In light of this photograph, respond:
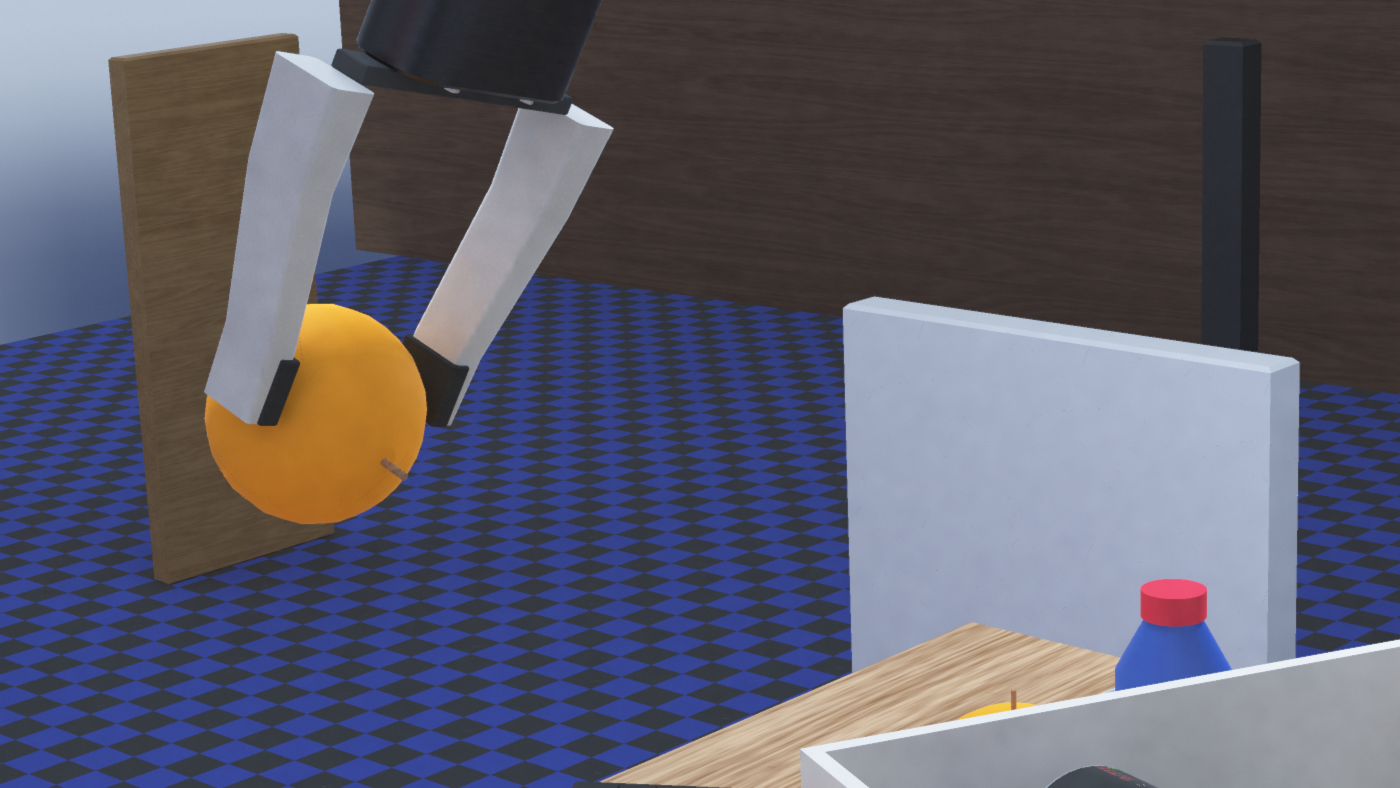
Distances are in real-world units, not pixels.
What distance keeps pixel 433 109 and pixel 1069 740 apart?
5.316m

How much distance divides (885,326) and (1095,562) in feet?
0.941

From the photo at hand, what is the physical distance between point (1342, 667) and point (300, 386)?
0.553m

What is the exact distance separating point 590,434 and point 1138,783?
3785mm

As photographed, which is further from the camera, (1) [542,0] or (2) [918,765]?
(2) [918,765]

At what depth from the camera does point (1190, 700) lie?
117.9cm

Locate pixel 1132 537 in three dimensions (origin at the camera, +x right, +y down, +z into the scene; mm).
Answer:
(364, 121, 2346)

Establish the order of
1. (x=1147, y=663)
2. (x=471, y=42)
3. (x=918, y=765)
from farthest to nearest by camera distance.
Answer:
(x=1147, y=663)
(x=918, y=765)
(x=471, y=42)

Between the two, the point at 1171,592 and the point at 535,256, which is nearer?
the point at 535,256

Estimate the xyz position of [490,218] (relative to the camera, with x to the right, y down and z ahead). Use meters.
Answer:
(-0.067, -0.056, 0.890)

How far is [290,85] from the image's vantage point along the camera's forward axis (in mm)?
792

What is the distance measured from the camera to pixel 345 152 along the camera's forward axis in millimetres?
799

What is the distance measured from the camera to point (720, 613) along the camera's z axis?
389.9 cm

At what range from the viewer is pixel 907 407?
2486 millimetres

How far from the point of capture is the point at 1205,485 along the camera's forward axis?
2.285 metres

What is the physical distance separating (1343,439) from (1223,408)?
2.489 meters

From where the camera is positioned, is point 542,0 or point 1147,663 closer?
point 542,0

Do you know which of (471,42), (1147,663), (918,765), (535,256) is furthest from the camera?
(1147,663)

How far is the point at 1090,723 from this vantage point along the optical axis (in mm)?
1163

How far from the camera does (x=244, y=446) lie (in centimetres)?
84.5

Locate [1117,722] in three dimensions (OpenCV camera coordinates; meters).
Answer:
(0.175, 0.137, 1.168)

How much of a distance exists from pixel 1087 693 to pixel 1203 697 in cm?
33.4

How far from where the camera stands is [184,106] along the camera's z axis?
401.7cm
